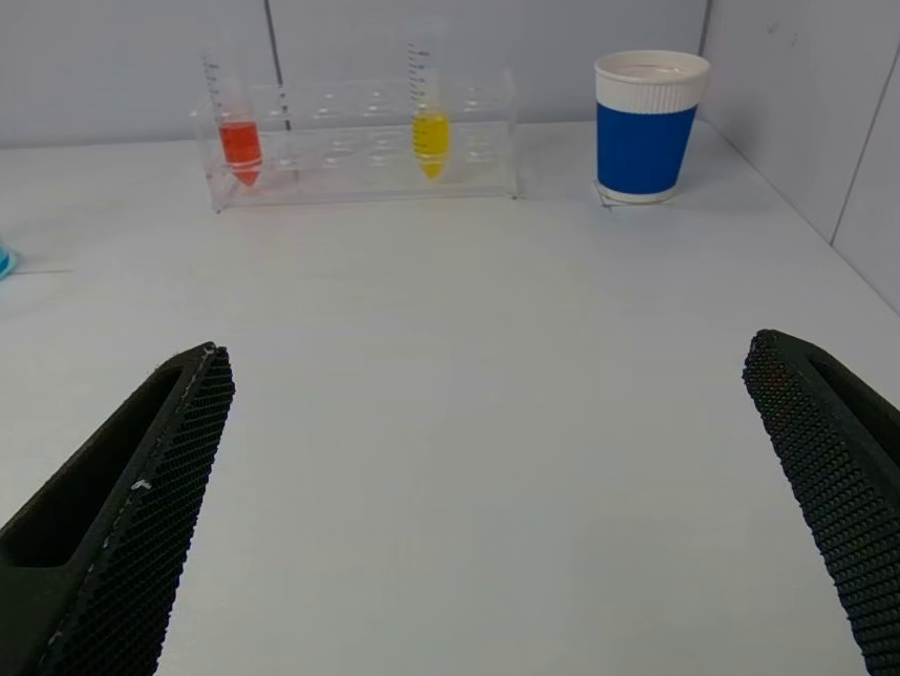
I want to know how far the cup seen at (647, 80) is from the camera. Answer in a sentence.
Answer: In camera coordinates, the cup seen at (647, 80) has a depth of 43.9 cm.
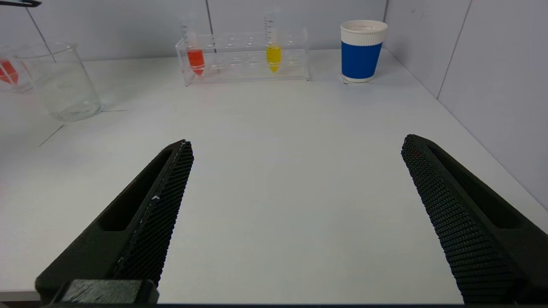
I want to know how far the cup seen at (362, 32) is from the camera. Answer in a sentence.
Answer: In camera coordinates, the cup seen at (362, 32) has a depth of 43.9 cm.
